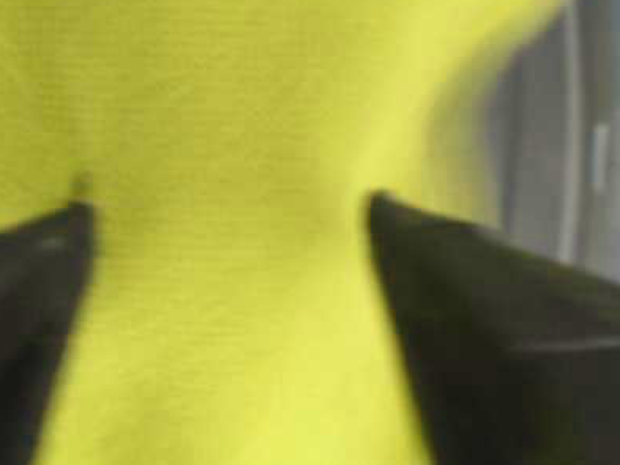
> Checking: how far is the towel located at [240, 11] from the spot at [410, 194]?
I get 6.1 centimetres.
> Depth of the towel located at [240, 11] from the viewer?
16.6 centimetres, roughly.
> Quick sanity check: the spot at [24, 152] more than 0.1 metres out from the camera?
yes
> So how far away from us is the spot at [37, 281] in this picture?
Close to 13.0 centimetres.
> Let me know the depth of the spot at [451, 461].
I'd estimate 13.2 centimetres.
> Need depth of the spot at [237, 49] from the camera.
It's 16.8 centimetres away.
